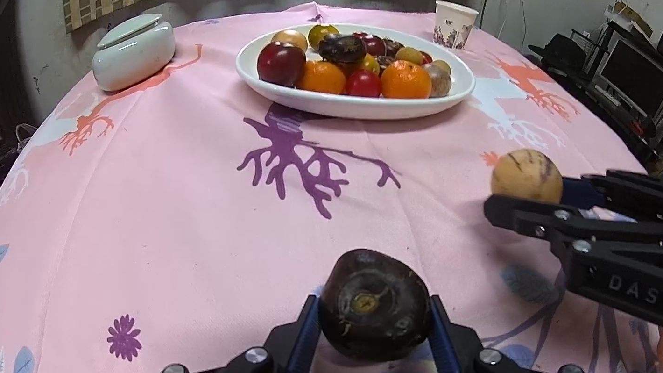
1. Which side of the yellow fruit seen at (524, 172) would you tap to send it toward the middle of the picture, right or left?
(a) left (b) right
(b) right
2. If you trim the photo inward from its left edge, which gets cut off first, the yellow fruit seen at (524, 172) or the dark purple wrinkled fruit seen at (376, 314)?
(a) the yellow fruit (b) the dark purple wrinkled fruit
(b) the dark purple wrinkled fruit
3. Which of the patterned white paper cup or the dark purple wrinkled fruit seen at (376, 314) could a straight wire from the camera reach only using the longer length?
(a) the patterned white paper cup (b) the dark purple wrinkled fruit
(a) the patterned white paper cup
